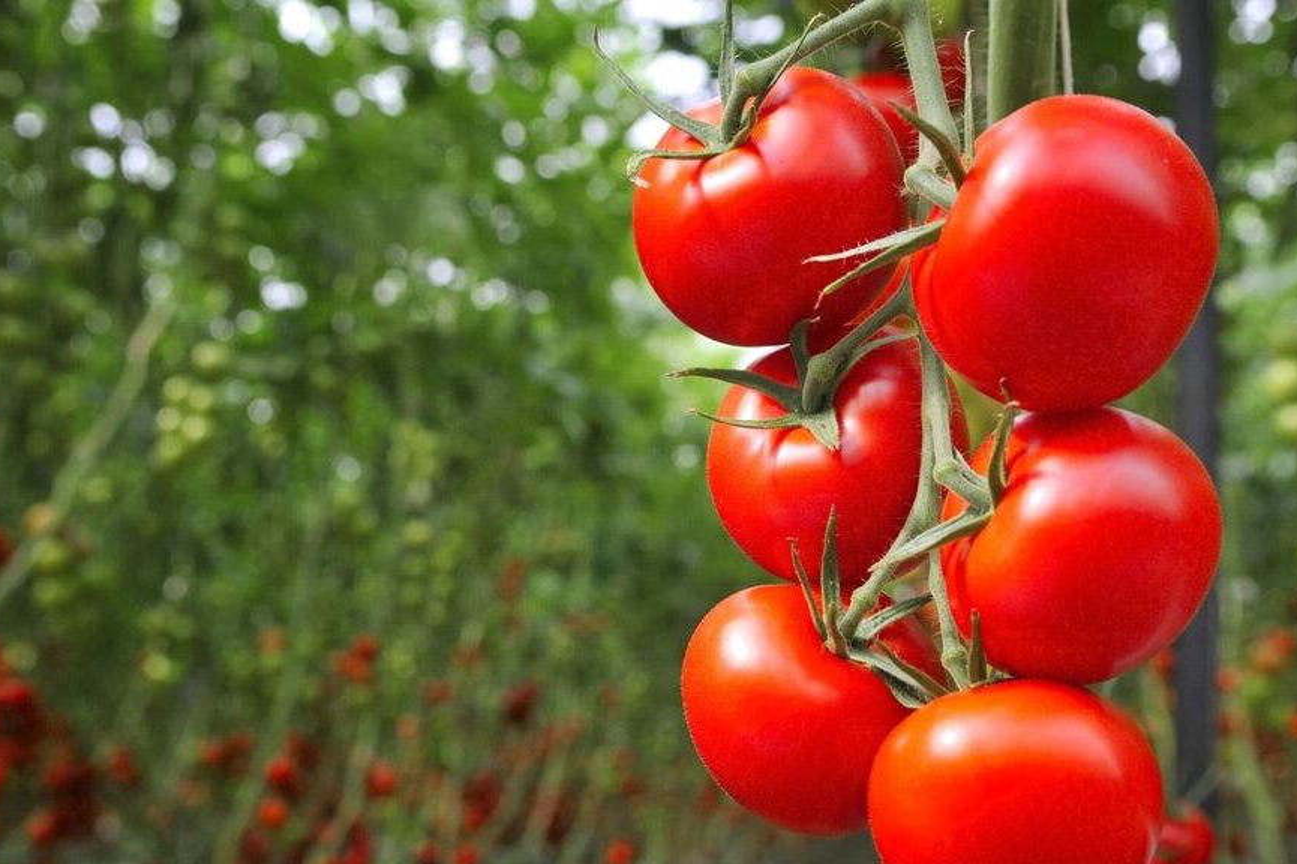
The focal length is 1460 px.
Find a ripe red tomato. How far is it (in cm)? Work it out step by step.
Location: (1071, 257)
Edges: (990, 395), (1150, 117)
Span in the image = √((1150 − 990)² + (395 − 117)²) = 321 px
Actual span ≈ 6.8 cm
Depth = focal length × actual span / span in the image = 1460 × 6.8 / 321 = 30.9 cm
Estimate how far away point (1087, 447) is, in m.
0.327
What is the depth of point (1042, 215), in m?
0.305
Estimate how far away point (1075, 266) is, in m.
0.311
